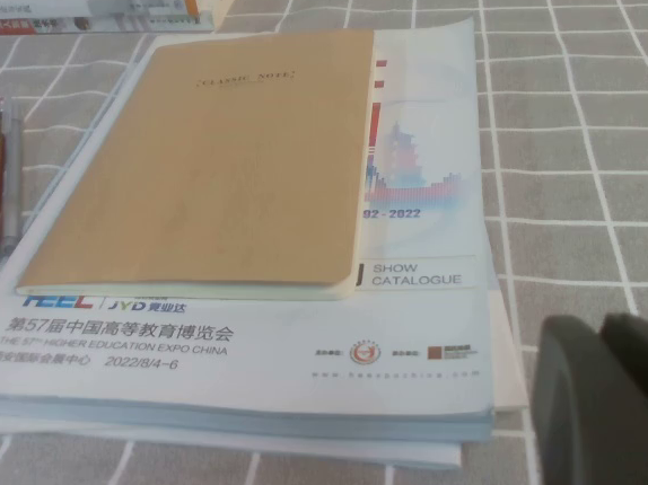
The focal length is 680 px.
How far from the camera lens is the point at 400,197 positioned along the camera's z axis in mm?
320

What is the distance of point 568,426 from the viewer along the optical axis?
99 millimetres

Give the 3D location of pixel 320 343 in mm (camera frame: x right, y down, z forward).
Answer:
(-2, 39, 260)

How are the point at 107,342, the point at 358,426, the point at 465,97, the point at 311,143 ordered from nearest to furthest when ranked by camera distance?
the point at 358,426
the point at 107,342
the point at 311,143
the point at 465,97

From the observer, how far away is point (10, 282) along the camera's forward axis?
0.298 meters

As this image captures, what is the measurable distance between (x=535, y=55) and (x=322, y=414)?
11.81 inches

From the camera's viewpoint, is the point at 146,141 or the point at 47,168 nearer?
the point at 146,141

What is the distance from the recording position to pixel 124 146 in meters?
0.360

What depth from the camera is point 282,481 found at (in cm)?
24.0

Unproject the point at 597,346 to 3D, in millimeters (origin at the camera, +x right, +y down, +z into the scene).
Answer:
(40, 15, 100)

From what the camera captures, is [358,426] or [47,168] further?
[47,168]

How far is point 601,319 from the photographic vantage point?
0.916 feet

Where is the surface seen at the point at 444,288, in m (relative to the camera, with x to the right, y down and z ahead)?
(0.049, 0.019, 0.276)

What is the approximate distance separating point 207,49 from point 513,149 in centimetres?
19.6

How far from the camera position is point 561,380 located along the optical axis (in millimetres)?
102

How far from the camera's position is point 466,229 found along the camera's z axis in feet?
0.987

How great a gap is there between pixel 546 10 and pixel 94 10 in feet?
1.064

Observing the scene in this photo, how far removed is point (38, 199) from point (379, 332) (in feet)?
0.703

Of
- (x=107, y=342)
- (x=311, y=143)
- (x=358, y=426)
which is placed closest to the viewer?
(x=358, y=426)

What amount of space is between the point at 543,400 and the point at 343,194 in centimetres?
20.2

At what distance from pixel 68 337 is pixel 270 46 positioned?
224 mm

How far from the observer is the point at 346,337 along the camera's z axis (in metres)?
0.261

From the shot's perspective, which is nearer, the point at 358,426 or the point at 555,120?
the point at 358,426
